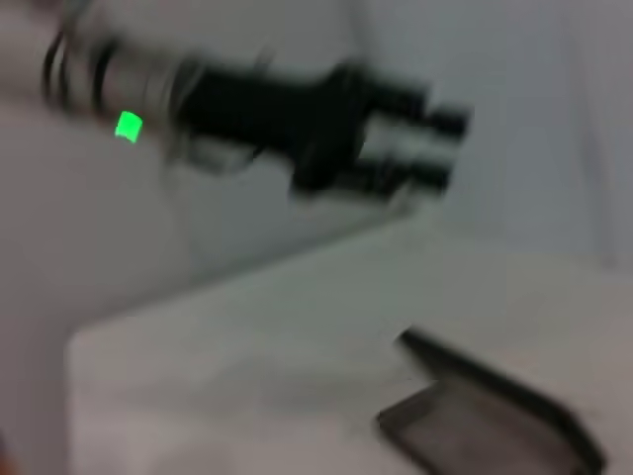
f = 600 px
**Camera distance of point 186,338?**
Approximately 754mm.

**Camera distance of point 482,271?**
Approximately 765mm.

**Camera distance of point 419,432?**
Approximately 490mm.

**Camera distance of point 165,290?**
Approximately 941mm.

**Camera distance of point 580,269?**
Approximately 711mm.

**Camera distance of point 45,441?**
Approximately 940mm.

